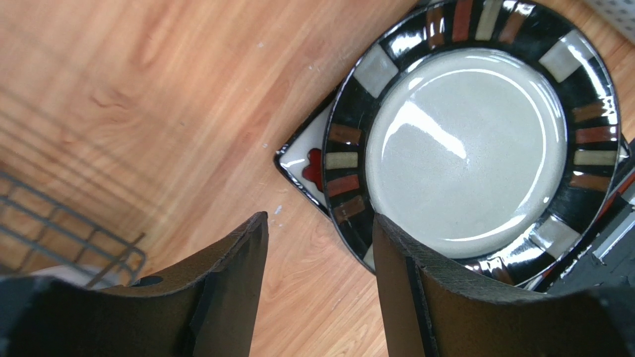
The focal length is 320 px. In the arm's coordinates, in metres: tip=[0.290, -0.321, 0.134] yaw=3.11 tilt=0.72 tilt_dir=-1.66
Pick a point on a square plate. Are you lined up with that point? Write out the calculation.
Square plate: pixel (309, 160)
Going straight down, the gripper lands at: (315, 185)
Offset right in the picture ≈ -0.005 m
Offset up in the picture ≈ 0.019 m
Picture right, in the arm's axes = (cos(yaw), sin(yaw)) = (cos(3.11), sin(3.11)) = (-1.000, 0.032)
Picture up, in the arm's axes = (-sin(yaw), cos(yaw)) = (-0.032, -1.000)
Move = offset right × picture right + offset up × picture up = -0.005 × (-1.000, 0.032) + 0.019 × (-0.032, -1.000) = (0.004, -0.019) m
New position = tip + move = (0.290, -0.321) + (0.004, -0.019) = (0.294, -0.340) m
Distance to move = √(0.004² + (-0.019)²) = 0.019 m
Lined up (within 0.02 m)? 0.019 < 0.02, so yes
